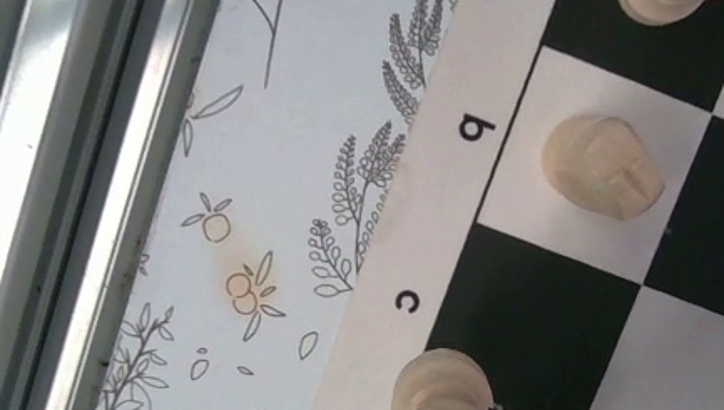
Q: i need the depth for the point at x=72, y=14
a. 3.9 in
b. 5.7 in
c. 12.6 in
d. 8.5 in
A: b.
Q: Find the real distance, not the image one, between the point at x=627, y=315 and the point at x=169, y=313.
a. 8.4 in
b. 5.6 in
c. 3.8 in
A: c.
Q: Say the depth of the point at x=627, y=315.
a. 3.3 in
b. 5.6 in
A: b.
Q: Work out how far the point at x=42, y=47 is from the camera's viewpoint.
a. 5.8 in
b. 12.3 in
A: a.
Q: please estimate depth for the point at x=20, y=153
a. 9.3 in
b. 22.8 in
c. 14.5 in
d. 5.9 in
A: d.
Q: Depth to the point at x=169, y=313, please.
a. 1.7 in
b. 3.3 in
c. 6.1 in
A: c.
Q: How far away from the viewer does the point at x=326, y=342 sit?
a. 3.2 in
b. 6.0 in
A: b.
